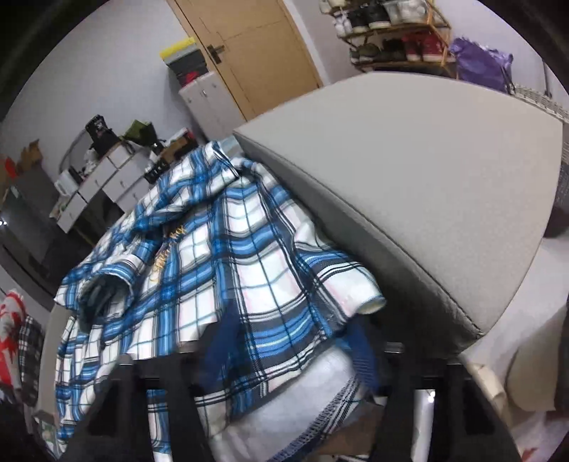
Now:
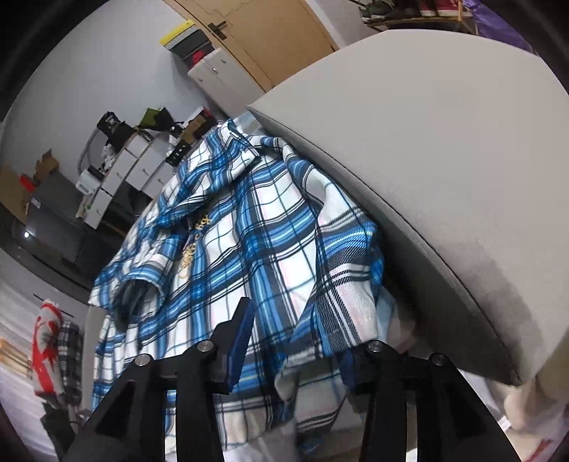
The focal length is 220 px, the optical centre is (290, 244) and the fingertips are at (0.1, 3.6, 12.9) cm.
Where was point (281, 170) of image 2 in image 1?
[252, 192]
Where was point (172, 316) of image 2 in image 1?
[139, 316]
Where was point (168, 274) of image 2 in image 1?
[140, 275]
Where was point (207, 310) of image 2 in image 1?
[175, 310]
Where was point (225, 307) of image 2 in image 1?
[194, 306]
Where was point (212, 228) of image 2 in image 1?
[186, 237]
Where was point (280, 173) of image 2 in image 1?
[251, 194]
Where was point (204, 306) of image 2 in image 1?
[173, 306]
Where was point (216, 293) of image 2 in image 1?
[186, 293]
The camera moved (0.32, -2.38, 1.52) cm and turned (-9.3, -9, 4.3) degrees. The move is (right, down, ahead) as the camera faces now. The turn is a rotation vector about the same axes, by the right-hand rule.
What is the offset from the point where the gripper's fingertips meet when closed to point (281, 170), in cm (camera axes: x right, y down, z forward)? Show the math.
In image 1: (252, 192)
Lens distortion: too large to triangulate
Depth: about 23.3 cm
Right of the camera: about -1.0 cm
Down from the camera: about -8.2 cm
From the fingertips = (right, down, depth) - fingertips = (-1.0, -8.2, 23.3) - (0.1, 3.6, 12.9) = (-1.1, -11.8, 10.4) cm
Would the fingertips close on that exact spot? no
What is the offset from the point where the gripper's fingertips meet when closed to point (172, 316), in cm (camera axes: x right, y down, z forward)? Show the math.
In image 1: (139, 316)
Lens distortion: too large to triangulate
Depth: about 21.4 cm
Right of the camera: about -13.4 cm
Down from the camera: about 8.1 cm
From the fingertips = (right, down, depth) - fingertips = (-13.4, 8.1, 21.4) - (0.1, 3.6, 12.9) = (-13.5, 4.5, 8.5) cm
Would the fingertips close on that exact spot? no
